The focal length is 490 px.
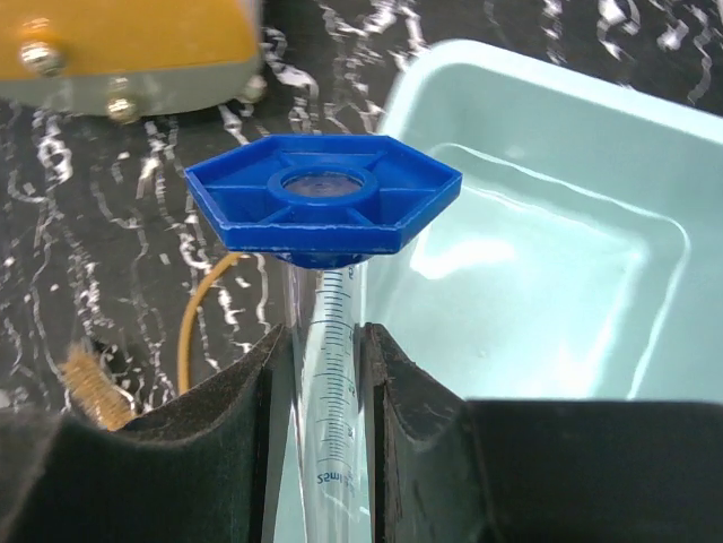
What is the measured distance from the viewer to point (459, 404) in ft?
0.277

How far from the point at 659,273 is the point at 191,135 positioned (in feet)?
1.234

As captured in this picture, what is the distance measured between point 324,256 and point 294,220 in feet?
0.033

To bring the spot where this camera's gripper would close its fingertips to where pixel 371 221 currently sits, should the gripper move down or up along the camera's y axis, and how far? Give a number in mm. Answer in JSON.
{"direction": "up", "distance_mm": 29}

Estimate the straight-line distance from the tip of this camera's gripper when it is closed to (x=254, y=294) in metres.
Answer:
0.254

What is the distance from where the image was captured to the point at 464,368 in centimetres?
36.8

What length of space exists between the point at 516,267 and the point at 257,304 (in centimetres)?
20.3

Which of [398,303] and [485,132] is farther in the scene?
[398,303]

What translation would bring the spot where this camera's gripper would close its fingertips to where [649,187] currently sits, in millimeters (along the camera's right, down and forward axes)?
(177, -68, 137)

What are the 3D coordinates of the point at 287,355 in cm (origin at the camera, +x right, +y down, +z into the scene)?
(-1.9, 2.2, 12.7)

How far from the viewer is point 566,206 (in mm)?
351

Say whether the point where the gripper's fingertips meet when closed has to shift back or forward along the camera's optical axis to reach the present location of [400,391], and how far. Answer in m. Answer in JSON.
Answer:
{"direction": "back", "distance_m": 0.060}

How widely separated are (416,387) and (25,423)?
0.227 feet

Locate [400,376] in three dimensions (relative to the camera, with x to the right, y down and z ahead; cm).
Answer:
(0.8, 2.1, 9.8)

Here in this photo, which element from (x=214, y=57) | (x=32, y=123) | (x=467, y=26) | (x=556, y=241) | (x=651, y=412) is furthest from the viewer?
(x=32, y=123)

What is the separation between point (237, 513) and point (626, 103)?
0.239 meters

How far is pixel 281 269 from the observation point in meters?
0.391

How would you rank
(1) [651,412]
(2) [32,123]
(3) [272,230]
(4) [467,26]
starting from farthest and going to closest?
(2) [32,123], (4) [467,26], (3) [272,230], (1) [651,412]

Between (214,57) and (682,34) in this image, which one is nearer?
(214,57)

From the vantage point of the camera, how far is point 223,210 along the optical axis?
0.336ft

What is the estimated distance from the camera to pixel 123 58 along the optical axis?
295 mm

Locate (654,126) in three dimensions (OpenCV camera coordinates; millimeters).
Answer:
(136, -67, 228)

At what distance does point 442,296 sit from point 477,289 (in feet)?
0.087

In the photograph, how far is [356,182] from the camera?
0.359ft

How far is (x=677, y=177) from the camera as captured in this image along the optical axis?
26.0cm

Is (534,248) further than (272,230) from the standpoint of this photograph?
Yes

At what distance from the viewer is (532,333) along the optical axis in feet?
1.192
